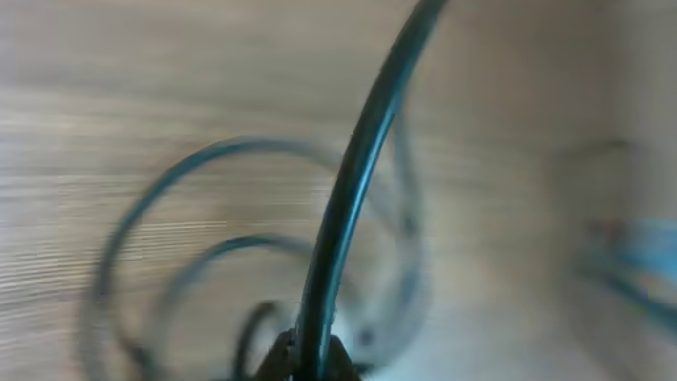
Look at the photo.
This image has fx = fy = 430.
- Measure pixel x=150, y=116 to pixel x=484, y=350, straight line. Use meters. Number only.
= 0.345
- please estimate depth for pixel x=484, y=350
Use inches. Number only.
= 15.6
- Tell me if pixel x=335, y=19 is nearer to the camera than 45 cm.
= yes
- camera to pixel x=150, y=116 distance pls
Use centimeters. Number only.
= 22.5
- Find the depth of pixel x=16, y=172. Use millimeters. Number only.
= 184
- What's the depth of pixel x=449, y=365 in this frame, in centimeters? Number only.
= 36.5
